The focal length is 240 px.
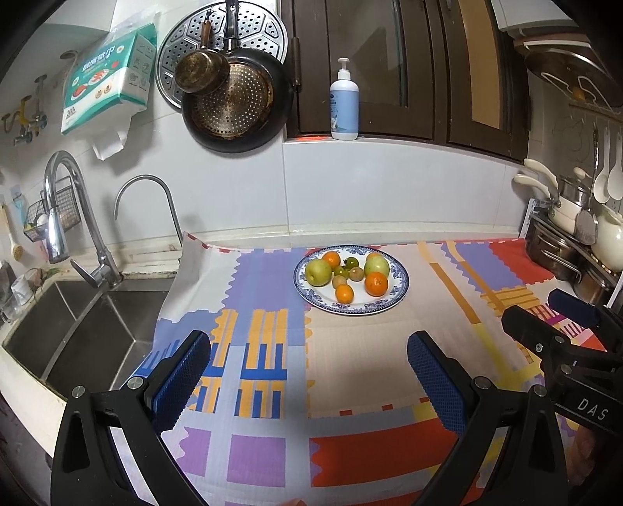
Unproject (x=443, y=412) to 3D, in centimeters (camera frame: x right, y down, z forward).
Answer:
(5.0, 5.4, 6.6)

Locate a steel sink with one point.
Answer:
(74, 331)

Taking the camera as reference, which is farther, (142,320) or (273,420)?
(142,320)

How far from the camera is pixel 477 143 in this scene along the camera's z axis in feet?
1.555

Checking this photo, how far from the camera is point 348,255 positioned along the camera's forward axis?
51.6 centimetres

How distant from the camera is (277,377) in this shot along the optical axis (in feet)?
0.925

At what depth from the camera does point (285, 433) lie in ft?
0.710

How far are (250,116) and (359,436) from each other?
51.0cm

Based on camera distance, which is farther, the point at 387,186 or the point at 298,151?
the point at 387,186

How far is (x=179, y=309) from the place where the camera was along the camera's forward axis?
398 mm

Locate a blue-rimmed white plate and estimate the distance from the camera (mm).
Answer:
[396, 297], 383 mm

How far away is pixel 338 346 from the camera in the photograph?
32.2 centimetres

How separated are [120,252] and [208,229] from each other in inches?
12.45

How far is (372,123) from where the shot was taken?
0.472m

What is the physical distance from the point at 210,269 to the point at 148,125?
376 mm

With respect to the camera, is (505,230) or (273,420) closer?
(273,420)

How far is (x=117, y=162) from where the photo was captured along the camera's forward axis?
416mm

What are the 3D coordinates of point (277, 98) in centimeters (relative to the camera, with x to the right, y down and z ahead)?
(-5.6, -30.0, 35.4)

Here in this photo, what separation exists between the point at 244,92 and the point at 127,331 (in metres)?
0.518
